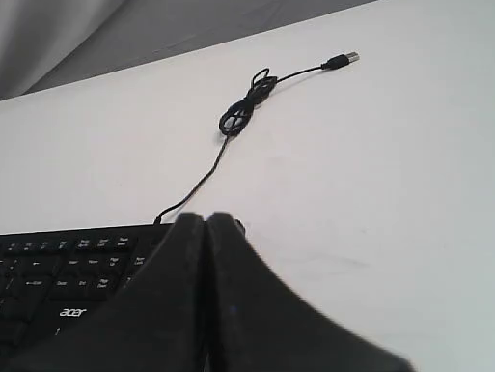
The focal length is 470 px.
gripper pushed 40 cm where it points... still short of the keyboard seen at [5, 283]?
No.
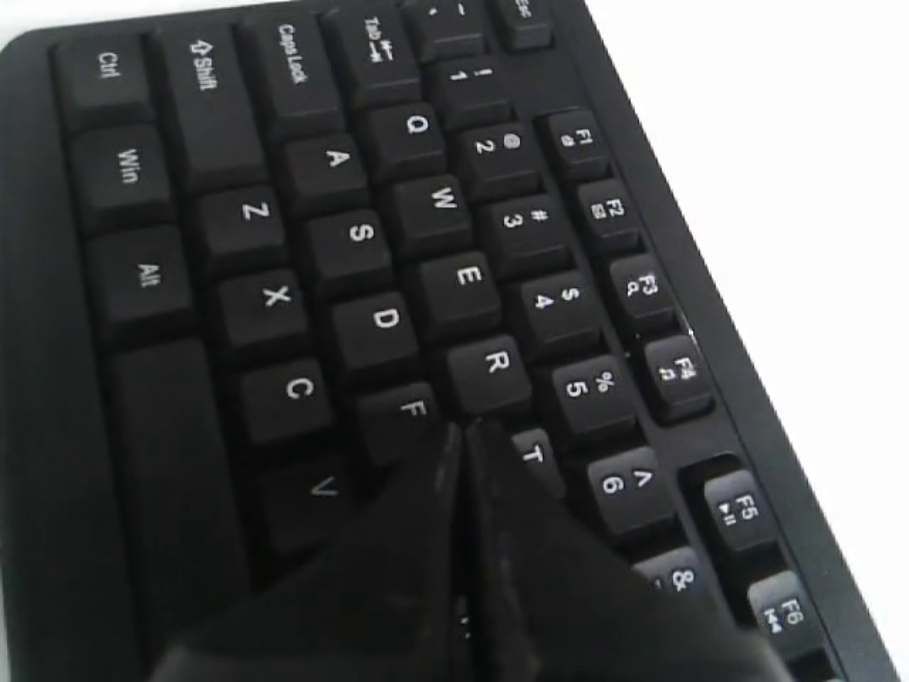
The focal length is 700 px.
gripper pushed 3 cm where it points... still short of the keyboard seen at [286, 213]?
Yes.
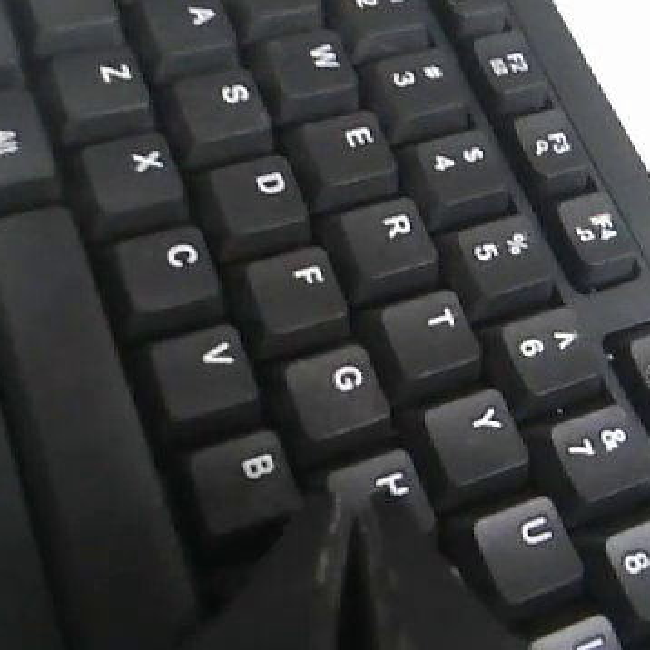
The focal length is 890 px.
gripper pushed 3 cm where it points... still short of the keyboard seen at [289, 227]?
Yes.
